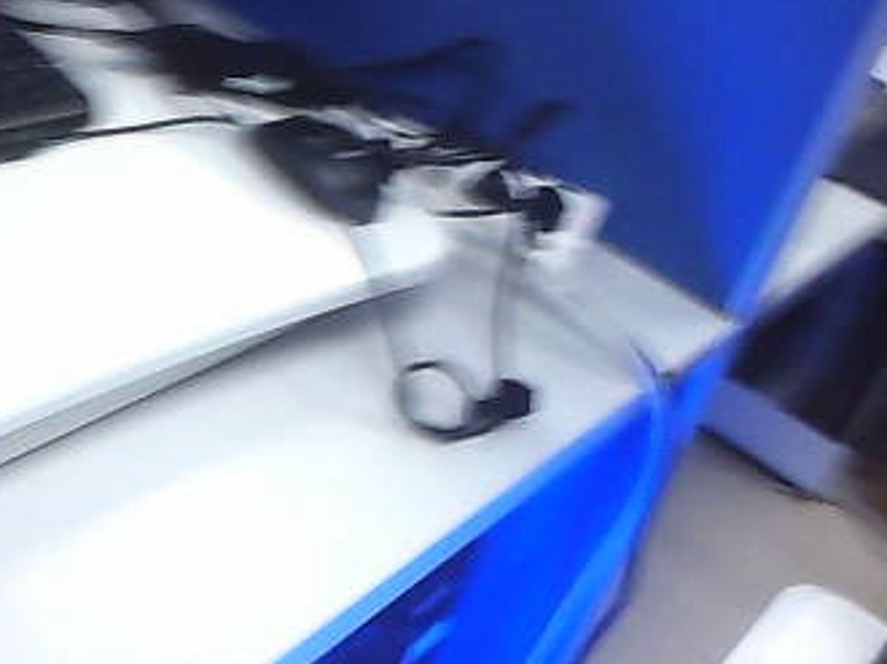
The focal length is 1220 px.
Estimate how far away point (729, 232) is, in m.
0.851
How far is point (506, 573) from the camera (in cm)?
94.7
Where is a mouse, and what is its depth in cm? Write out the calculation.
Location: (340, 168)
Edge pixels: (253, 141), (379, 187)
Span in pixels = √((379 − 253)² + (187 − 141)²) = 134 px
Real span ≈ 8.5 cm
Depth = focal length × real span ÷ span in pixels = 1220 × 8.5 ÷ 134 = 77.4 cm
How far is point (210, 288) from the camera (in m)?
0.643
